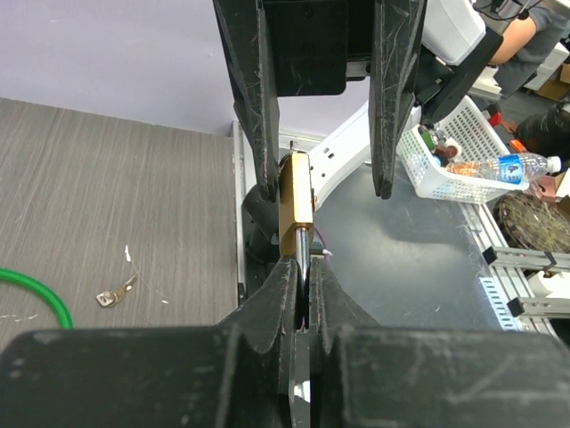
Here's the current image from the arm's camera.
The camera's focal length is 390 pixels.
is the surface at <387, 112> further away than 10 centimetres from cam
yes

